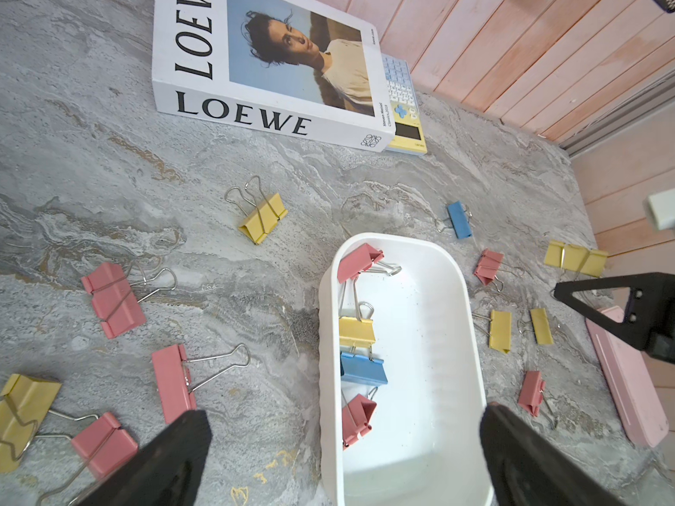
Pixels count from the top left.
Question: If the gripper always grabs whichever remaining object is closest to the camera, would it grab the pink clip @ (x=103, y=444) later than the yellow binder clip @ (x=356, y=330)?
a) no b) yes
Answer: a)

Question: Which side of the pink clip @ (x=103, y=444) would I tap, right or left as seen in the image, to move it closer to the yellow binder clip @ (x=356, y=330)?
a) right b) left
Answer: b)

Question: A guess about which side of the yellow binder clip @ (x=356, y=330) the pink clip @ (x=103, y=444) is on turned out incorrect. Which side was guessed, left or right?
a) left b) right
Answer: b)

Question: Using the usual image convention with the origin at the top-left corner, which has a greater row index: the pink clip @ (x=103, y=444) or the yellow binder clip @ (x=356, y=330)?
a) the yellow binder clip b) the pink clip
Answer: b)

